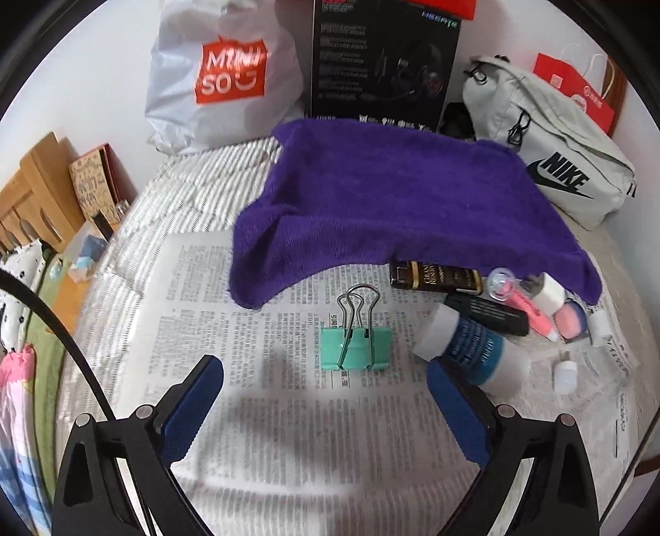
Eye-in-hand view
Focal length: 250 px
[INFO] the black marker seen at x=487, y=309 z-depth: 159 millimeters
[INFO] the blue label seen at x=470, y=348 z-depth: 122 millimeters
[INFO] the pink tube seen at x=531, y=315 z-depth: 158 millimeters
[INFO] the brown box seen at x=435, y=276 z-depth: 175 millimeters
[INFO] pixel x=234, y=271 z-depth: 145 millimeters
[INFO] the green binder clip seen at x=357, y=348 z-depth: 142 millimeters
